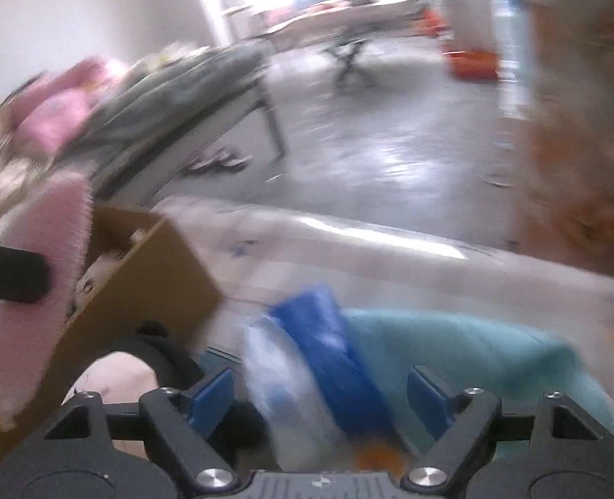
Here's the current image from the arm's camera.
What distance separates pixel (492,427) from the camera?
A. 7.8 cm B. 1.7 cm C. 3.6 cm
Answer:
A
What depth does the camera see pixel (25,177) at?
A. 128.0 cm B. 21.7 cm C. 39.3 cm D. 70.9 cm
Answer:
D
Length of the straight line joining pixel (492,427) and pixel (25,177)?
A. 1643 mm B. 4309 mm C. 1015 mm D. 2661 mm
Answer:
C
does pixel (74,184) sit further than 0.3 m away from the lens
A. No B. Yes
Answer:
A
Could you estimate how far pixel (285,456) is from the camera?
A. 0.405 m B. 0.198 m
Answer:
B
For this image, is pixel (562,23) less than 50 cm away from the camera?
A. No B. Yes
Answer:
B
